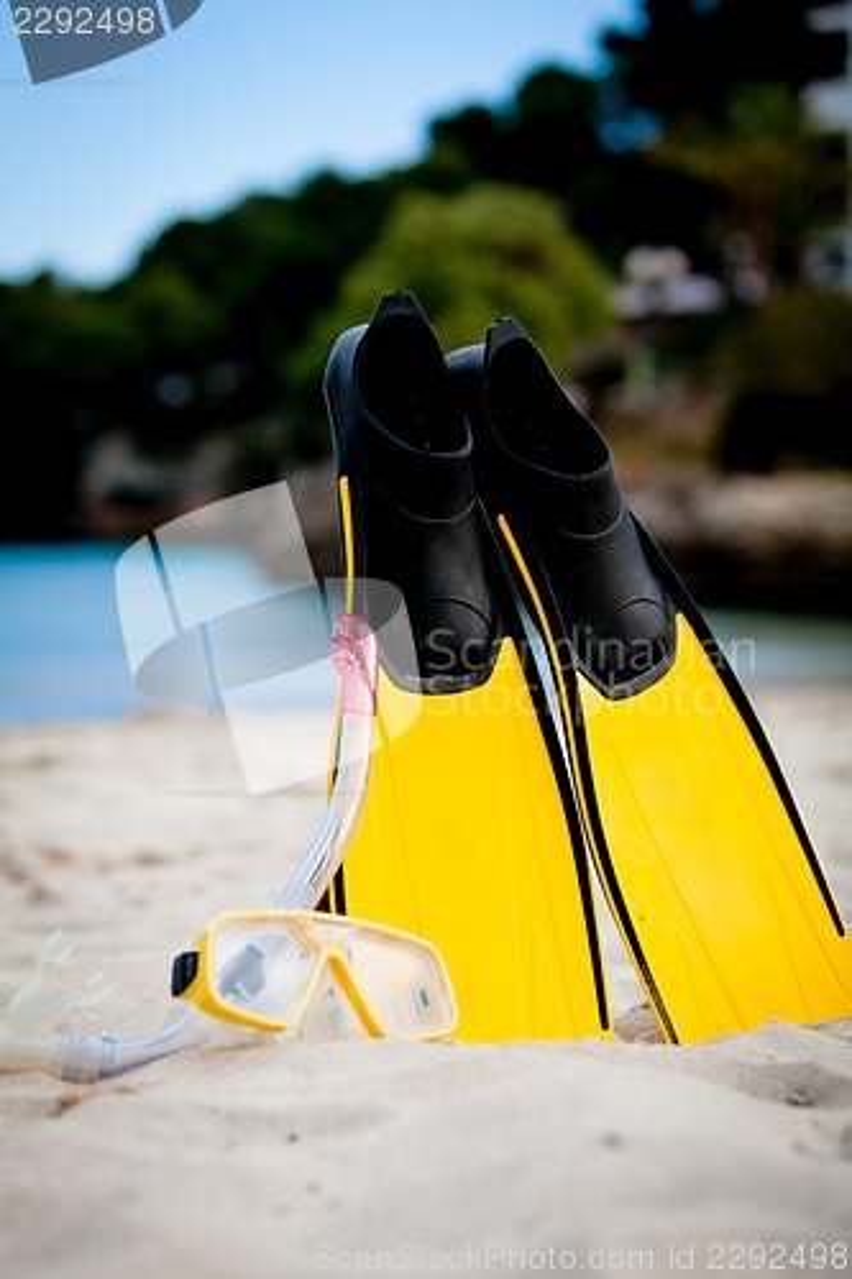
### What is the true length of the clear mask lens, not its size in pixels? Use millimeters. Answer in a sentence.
The real-world length of the clear mask lens comes to approximately 141 mm.

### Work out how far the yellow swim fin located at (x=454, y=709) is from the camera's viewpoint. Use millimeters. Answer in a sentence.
From the look of it, the yellow swim fin located at (x=454, y=709) is 1256 mm from the camera.

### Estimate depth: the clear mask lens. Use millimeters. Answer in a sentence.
The clear mask lens appears at a camera distance of 1098 mm.

